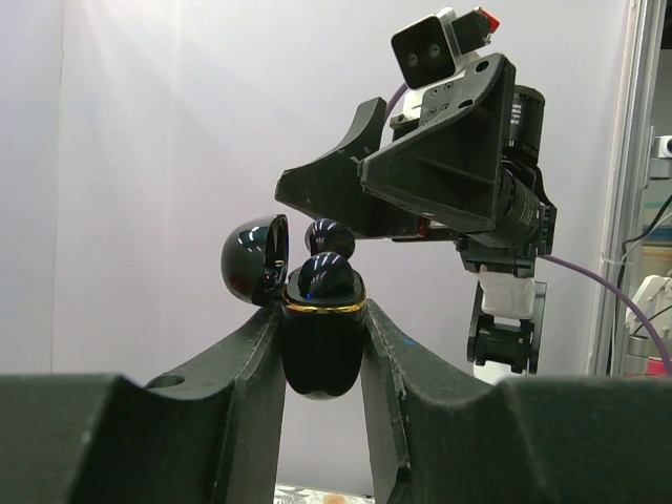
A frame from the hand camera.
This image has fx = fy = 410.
[request] I want to know how far the charging case near (322, 362) is from the camera. Give it in centimeters. Answer in a sentence.
[reply] It's roughly 10.8 centimetres from the lens.
[request] Seen from the camera, which is farther off, the domed lid near (254, 259) or the spot at (270, 181)? Answer in a sentence.
[reply] The spot at (270, 181) is farther.
[request] If I'm looking through this camera, how far away is the spot at (595, 342)? Give it in centimeters. Answer in a sentence.
[reply] I'd estimate 68.6 centimetres.
[request] Would the spot at (382, 60) be farther from the viewpoint than the spot at (610, 410)? (yes/no)
[reply] yes
